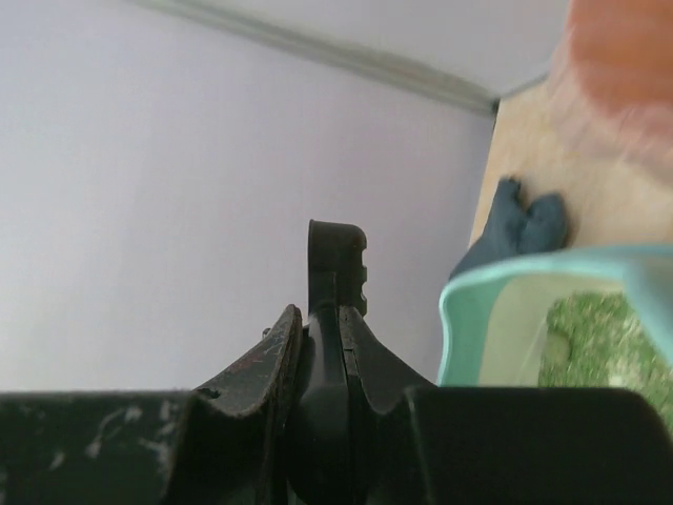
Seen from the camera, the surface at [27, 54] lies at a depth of 0.62 m.
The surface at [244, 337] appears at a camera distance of 0.73 m.
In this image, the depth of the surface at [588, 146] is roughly 0.22 m.
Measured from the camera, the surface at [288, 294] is 0.74 m away.
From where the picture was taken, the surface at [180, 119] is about 0.68 m away.
